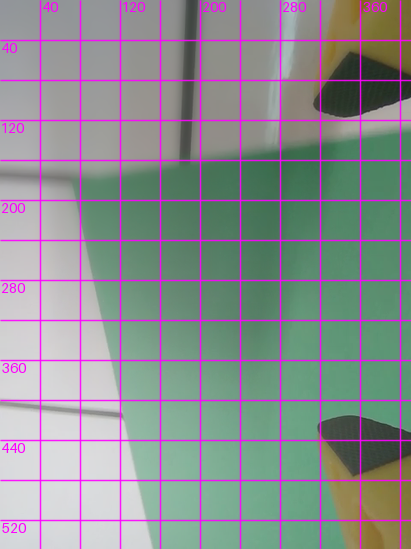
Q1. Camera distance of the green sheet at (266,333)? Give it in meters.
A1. approximately 0.137 metres

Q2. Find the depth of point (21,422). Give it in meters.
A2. approximately 0.153 metres

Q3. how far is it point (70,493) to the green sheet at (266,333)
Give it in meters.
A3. approximately 0.123 metres

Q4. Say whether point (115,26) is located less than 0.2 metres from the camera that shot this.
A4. yes

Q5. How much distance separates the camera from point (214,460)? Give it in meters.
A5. approximately 0.152 metres

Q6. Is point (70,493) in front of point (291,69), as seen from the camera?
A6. no

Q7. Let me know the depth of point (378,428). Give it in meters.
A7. approximately 0.089 metres

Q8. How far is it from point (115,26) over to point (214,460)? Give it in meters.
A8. approximately 0.176 metres

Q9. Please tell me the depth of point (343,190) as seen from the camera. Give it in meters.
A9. approximately 0.122 metres

